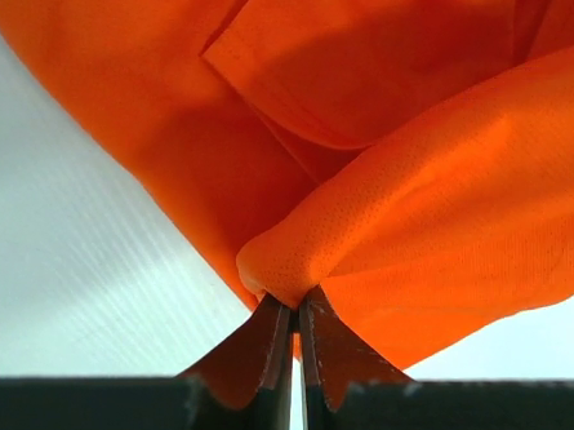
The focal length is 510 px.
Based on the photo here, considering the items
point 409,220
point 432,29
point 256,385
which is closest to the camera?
point 256,385

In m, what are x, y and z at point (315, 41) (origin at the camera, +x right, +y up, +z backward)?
(0.010, 0.064, -0.189)

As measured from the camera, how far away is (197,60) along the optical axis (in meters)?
0.181

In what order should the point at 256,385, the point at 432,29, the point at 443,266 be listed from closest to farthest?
the point at 256,385 → the point at 443,266 → the point at 432,29

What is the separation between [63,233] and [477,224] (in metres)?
0.152

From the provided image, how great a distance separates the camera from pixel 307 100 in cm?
19.3

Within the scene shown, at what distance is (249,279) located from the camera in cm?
12.8

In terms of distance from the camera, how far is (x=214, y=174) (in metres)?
0.195

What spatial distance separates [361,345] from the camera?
0.299ft

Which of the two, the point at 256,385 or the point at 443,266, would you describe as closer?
the point at 256,385

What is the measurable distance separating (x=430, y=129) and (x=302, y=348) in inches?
2.85

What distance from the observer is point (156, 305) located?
22.2 cm

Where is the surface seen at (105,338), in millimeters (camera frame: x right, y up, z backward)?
(-82, -55, -221)

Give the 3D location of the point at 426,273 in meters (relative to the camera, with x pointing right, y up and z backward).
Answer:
(0.047, -0.020, -0.173)

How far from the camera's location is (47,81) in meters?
0.170

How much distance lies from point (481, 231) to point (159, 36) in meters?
0.125

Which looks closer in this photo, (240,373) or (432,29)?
(240,373)

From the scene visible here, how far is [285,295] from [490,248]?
0.272ft

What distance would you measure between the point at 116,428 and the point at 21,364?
0.216m

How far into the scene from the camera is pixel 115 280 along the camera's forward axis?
21.2 centimetres

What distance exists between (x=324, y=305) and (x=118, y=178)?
113mm

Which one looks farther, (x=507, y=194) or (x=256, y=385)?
(x=507, y=194)

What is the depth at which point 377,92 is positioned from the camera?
0.200 metres
